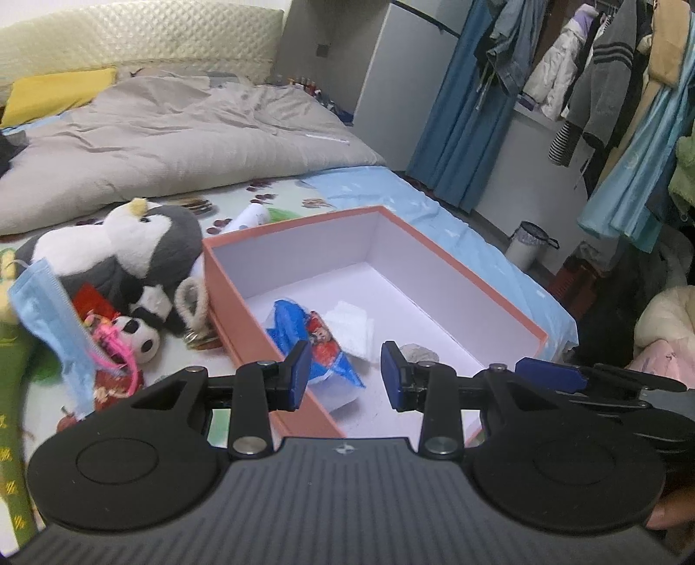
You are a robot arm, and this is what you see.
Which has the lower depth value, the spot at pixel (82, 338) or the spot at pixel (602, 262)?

The spot at pixel (82, 338)

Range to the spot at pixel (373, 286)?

Around 0.552 m

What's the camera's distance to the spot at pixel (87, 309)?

Around 0.286 m

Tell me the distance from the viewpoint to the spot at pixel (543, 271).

Around 1.999 m

